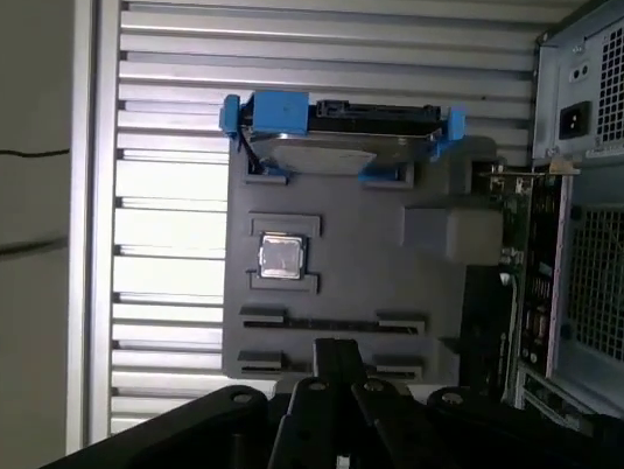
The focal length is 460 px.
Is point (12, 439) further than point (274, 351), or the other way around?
point (12, 439)

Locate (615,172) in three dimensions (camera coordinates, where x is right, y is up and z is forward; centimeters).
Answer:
(18.3, 3.8, 27.9)

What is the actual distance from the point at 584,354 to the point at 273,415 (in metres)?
0.265

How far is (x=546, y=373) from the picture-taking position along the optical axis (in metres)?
0.336

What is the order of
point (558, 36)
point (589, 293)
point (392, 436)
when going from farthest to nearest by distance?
point (558, 36) > point (589, 293) > point (392, 436)

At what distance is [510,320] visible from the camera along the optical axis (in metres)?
0.309

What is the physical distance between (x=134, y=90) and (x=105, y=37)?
0.157ft

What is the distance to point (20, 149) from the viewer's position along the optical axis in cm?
113.1

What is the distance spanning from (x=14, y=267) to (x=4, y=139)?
0.324 m

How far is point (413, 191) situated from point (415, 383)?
154 millimetres

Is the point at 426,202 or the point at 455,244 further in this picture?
the point at 426,202

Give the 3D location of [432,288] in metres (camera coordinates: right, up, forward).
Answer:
(0.098, -0.044, 0.378)

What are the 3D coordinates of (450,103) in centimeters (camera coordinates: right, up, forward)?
(11.4, 10.8, 37.8)

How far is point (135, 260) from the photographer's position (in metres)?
0.376

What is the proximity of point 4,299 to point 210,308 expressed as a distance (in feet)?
3.422

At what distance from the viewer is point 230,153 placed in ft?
1.209

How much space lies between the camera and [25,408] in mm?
1173

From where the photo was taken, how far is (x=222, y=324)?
38.1cm

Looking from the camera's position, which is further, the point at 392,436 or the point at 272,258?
the point at 272,258

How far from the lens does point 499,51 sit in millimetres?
377

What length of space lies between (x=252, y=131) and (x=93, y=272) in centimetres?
23.1

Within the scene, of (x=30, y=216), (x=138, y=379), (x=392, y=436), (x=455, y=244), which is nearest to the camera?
(x=392, y=436)

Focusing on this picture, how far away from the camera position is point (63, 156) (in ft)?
3.736
